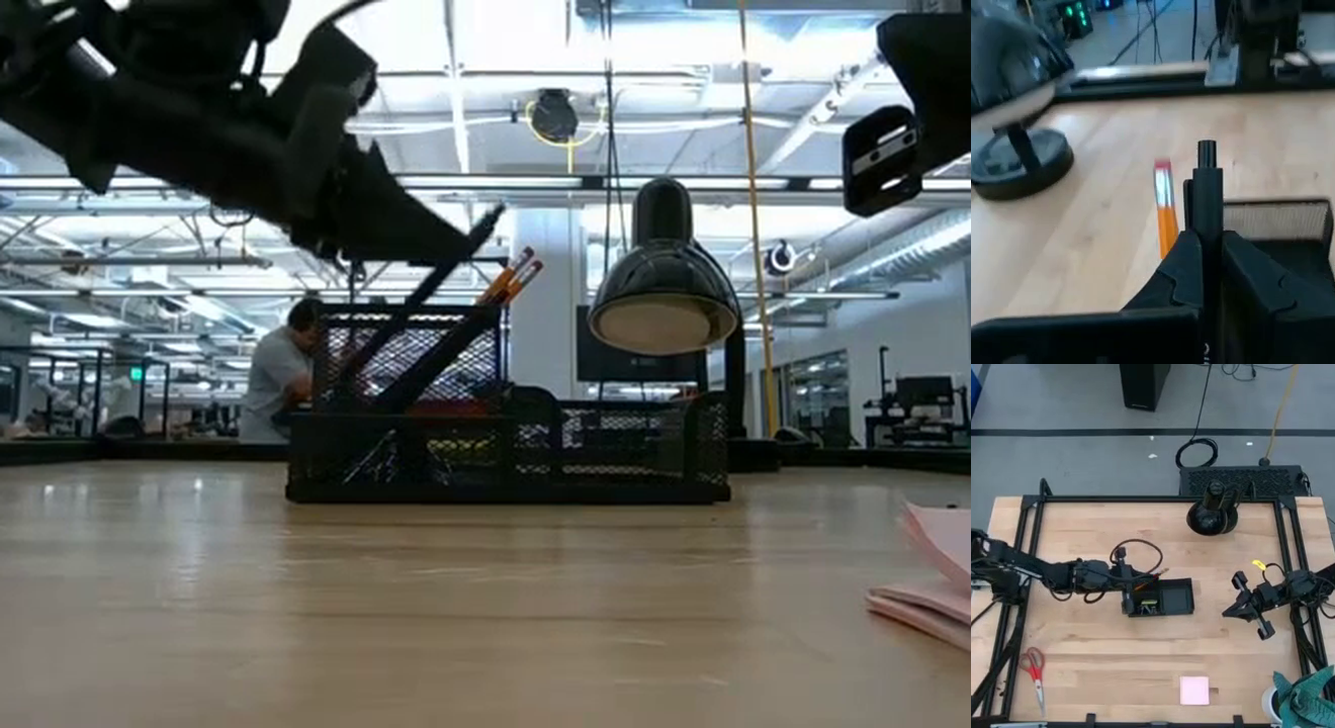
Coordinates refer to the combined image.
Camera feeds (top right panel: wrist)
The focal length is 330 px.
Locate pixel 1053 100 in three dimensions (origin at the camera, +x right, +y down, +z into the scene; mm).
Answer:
(-177, -146, 603)

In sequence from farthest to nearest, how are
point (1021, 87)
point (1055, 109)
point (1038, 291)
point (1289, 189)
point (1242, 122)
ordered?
point (1055, 109) → point (1242, 122) → point (1289, 189) → point (1038, 291) → point (1021, 87)

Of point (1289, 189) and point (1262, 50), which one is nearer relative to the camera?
point (1289, 189)

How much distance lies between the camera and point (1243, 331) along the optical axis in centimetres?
7.3

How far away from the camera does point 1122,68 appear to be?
0.677 meters

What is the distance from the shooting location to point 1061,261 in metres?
0.303

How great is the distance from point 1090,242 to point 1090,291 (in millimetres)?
55

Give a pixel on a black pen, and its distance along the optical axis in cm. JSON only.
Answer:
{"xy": [1207, 187], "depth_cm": 10.1}

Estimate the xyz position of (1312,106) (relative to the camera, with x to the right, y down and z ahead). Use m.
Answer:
(0.225, -0.106, 0.444)

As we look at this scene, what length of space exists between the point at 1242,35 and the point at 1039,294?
43.2cm

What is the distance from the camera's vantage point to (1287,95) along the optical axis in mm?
482

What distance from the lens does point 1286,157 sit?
0.362 meters

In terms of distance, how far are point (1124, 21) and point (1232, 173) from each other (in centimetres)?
499.9

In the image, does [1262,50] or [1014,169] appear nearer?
[1014,169]

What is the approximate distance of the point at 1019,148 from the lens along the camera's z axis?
1.381ft

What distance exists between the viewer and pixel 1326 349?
0.125 ft

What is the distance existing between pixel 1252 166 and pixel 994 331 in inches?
13.84

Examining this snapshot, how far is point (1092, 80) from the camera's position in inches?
24.86
